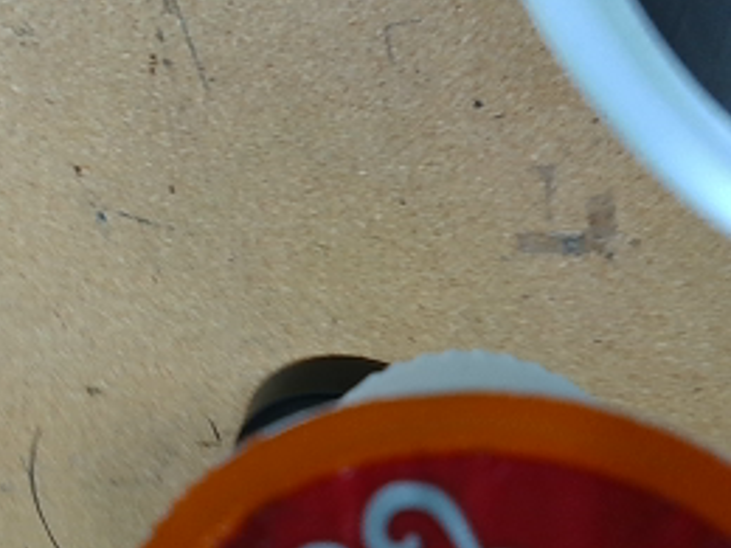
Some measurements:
Input: Is the camera more than 200 mm away from the point at (29,158)?
Output: yes
Input: Estimate the real-world distance between the table at (141,195) and the point at (29,158).
Output: 56 mm
Input: how far away is the point at (276,276) from the camera in this shot
Output: 434 mm
